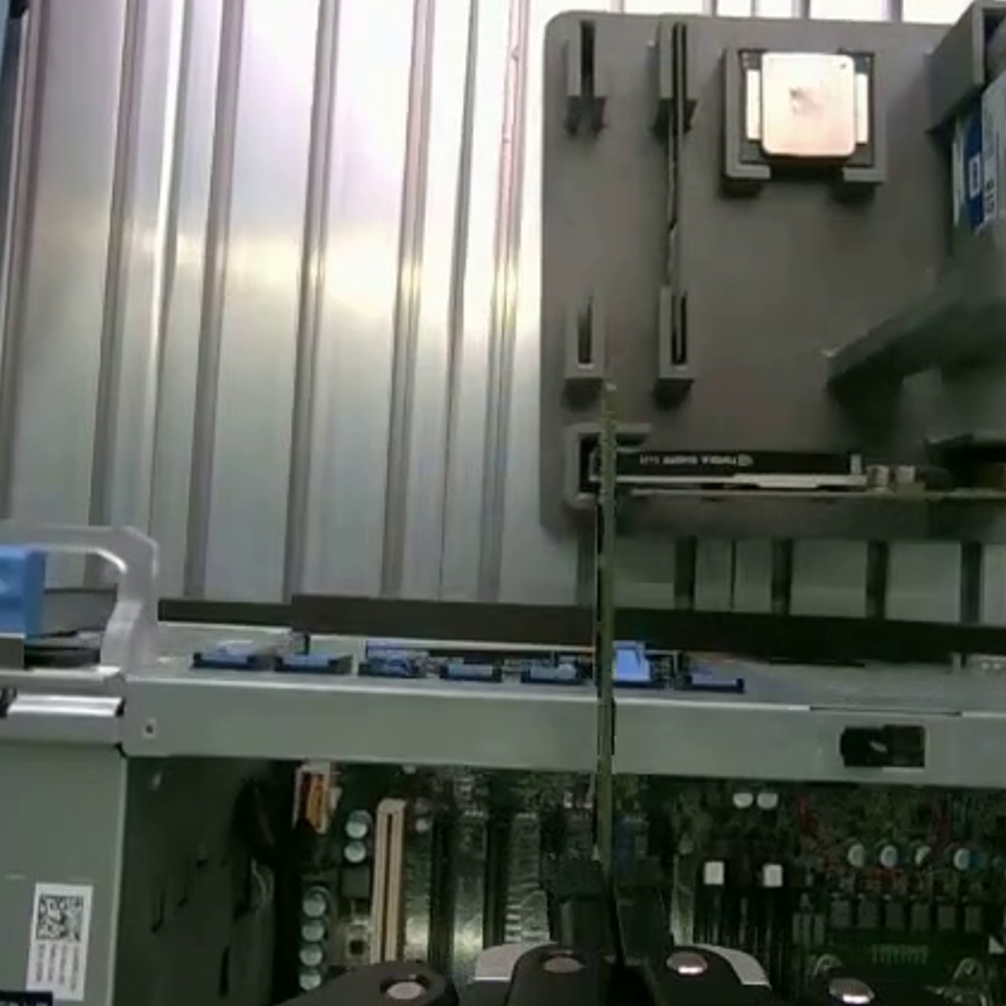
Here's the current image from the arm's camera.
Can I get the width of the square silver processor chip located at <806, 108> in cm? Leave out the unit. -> 4.4
